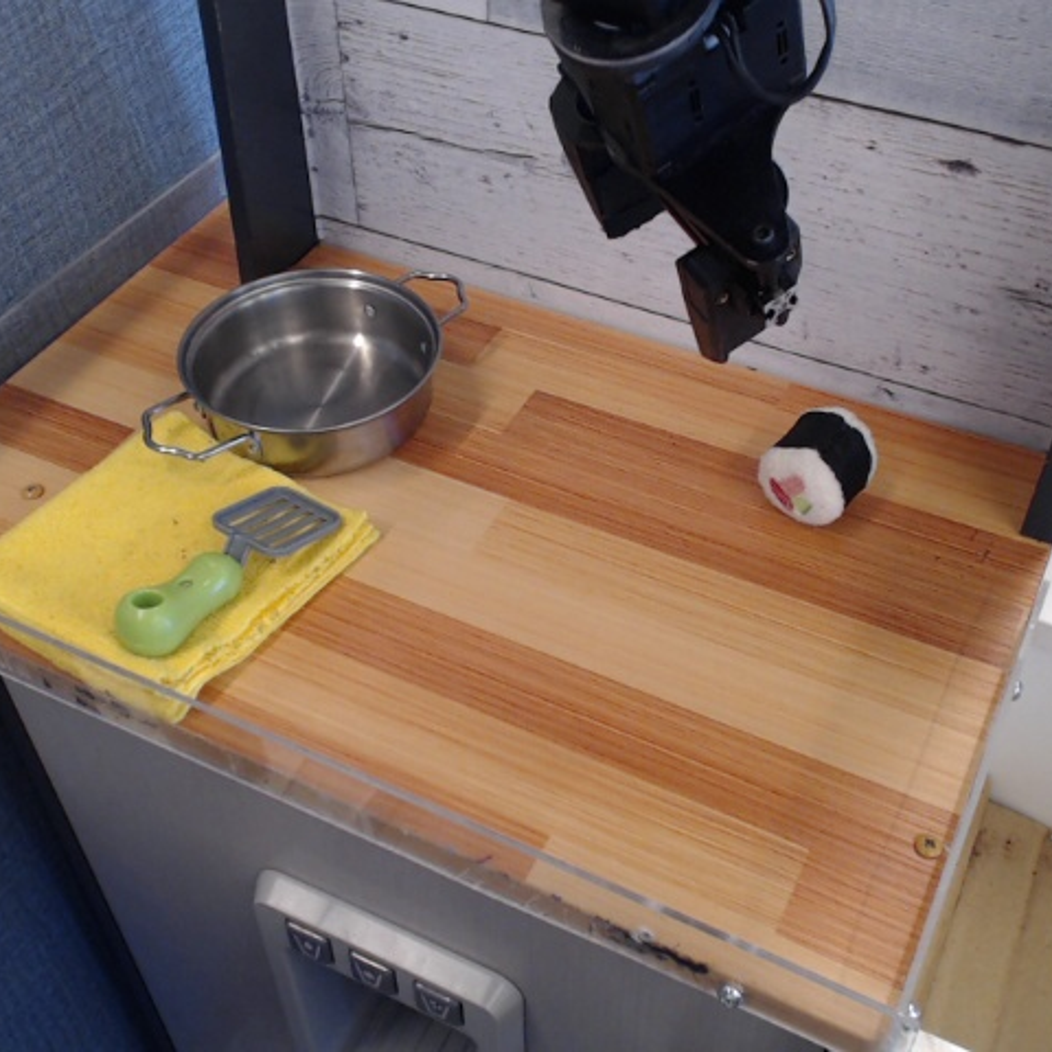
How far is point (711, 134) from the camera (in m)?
0.323
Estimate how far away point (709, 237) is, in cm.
33.7
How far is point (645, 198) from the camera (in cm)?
39.6
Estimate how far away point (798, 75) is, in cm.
32.3
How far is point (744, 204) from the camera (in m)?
0.317
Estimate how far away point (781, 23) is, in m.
0.305
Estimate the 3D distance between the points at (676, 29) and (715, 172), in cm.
4.5
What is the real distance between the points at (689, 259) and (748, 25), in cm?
5.9
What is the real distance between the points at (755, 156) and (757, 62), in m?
0.022
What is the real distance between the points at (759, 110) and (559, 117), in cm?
6.1
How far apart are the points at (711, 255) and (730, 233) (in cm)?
1.6
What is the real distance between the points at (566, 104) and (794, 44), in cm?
7.1
